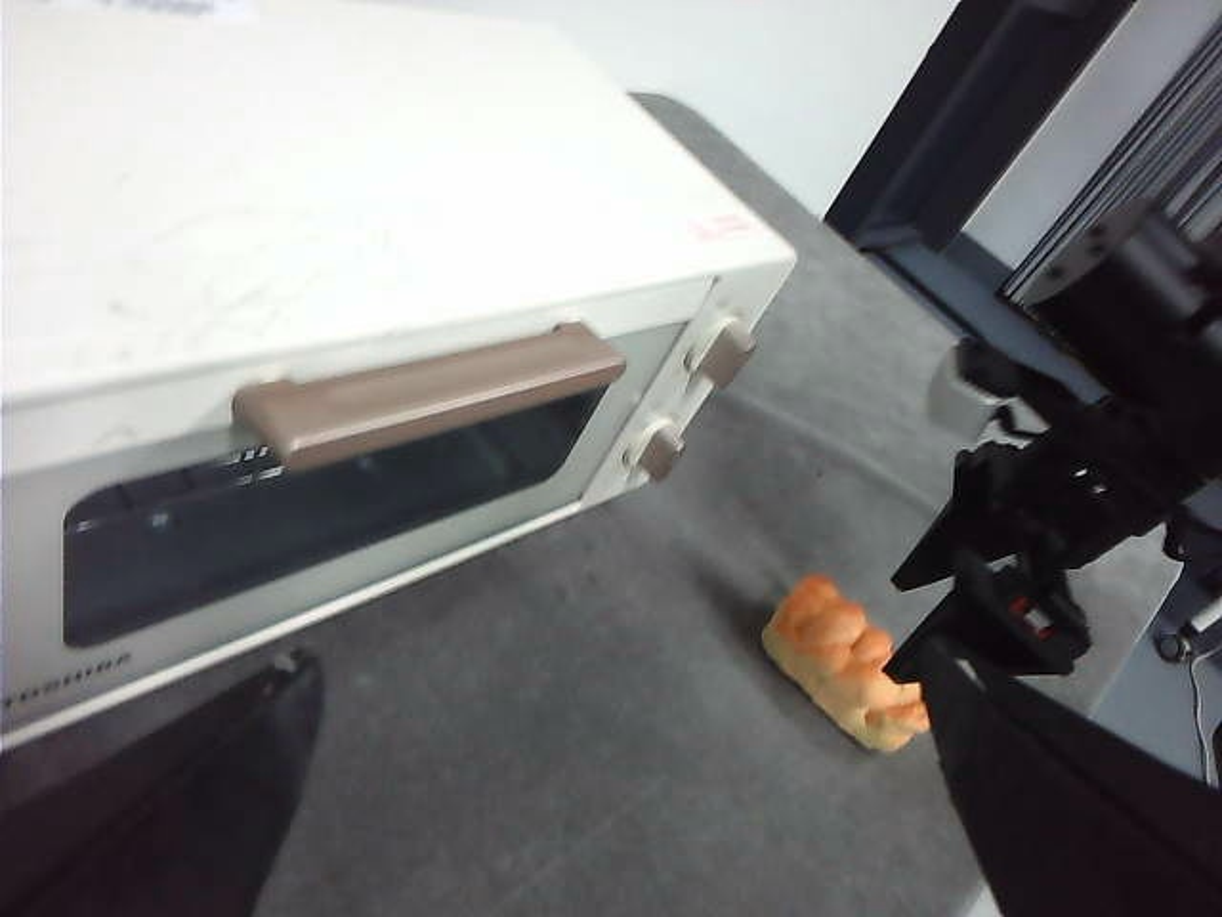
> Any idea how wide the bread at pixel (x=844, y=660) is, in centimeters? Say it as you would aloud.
Six centimetres
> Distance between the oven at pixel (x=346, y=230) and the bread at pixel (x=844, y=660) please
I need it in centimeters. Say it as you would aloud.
Thirty-five centimetres
